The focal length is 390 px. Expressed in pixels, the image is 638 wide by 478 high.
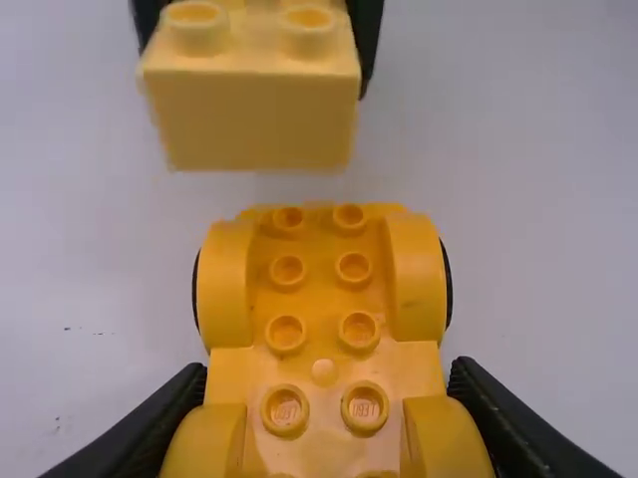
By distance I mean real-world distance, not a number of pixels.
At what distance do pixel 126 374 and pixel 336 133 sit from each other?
0.09 meters

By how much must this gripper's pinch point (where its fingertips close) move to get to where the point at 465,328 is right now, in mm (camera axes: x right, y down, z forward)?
(38, -10, 14)

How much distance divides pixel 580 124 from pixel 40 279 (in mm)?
204

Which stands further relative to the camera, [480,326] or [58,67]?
[58,67]

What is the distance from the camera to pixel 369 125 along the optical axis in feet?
0.52

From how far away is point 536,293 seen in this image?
0.373 feet

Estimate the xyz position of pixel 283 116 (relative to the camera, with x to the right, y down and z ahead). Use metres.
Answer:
(-0.007, -0.020, 0.062)

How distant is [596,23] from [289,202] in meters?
0.18

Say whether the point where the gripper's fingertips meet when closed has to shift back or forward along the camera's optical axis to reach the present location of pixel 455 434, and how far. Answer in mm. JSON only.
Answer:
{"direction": "back", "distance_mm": 33}

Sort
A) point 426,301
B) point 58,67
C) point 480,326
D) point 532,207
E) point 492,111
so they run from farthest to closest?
point 58,67, point 492,111, point 532,207, point 480,326, point 426,301

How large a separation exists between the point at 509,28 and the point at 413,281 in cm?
17.8

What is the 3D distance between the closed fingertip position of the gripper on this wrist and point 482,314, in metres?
0.05

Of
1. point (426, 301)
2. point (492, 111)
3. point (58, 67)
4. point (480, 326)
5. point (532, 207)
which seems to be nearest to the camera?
point (426, 301)

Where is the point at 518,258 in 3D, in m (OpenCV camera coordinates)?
(0.059, 0.005, 0.120)

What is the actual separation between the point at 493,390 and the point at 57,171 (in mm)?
169

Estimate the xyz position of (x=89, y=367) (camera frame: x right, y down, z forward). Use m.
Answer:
(-0.066, 0.035, 0.107)

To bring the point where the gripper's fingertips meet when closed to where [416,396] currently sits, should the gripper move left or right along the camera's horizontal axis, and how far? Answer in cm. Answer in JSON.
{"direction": "right", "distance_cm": 1.7}

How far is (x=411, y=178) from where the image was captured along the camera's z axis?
0.463ft

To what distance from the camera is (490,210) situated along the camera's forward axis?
0.13 m

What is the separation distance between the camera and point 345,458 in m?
0.07

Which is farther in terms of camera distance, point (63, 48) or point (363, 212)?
point (63, 48)

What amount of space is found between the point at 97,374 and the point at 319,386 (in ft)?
0.22

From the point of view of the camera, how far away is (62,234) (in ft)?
0.44

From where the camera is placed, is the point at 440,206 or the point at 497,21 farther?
the point at 497,21

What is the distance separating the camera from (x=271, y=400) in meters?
0.08

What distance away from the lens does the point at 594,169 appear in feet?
0.46

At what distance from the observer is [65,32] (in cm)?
21.4
